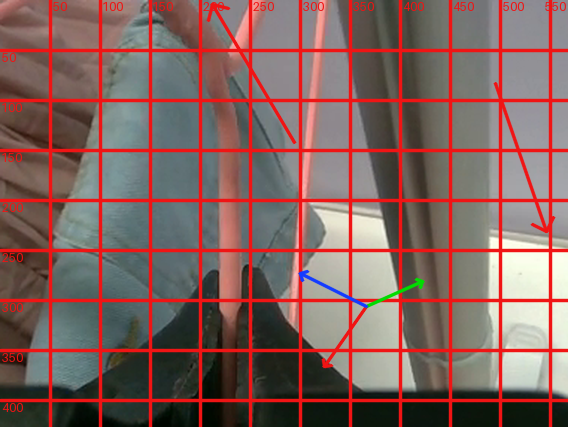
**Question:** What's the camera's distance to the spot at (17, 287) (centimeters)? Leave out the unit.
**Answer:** 30.4

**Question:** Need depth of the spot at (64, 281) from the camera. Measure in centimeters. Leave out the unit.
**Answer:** 23.1

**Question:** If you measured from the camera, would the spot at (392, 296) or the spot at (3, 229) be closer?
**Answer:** spot at (3, 229)

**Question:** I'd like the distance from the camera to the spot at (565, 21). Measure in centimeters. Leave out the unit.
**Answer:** 41.4

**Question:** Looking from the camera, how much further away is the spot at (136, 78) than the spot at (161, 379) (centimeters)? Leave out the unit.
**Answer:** 18.9

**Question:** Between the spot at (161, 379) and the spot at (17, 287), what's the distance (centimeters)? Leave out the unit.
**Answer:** 25.6

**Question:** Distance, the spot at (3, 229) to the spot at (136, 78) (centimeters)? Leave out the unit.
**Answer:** 10.6

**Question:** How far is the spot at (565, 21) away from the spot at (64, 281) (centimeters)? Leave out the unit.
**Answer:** 37.3

